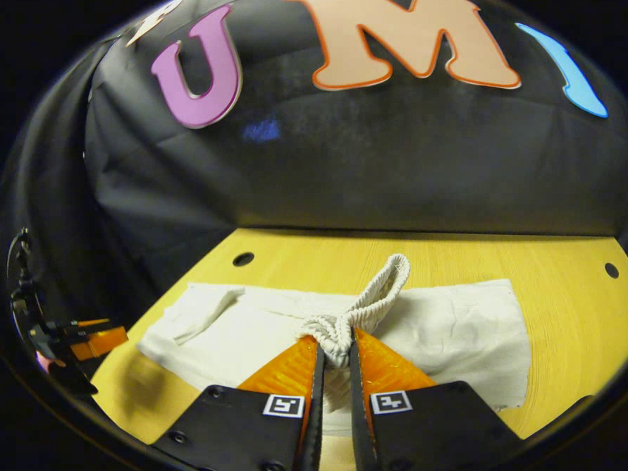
is the point at 467,188 behind the point at 390,387 depth-wise
Return a boolean. Answer: True
Checking: how far is the point at 440,346 from my camera right now in inches? Number only. Answer: 7.3
Can you measure the point at 467,188 to the point at 390,387 in inches? Number only. Answer: 15.6
Is it the point at 358,293 or the point at 345,349 that's farther from the camera? Answer: point at 358,293
How far from the camera would you say the point at 365,181 is in inches? Number only. Answer: 15.7
Compute the norm of the vector from the point at 358,293 to the point at 440,346. I need it in inches. Number only. Answer: 7.1
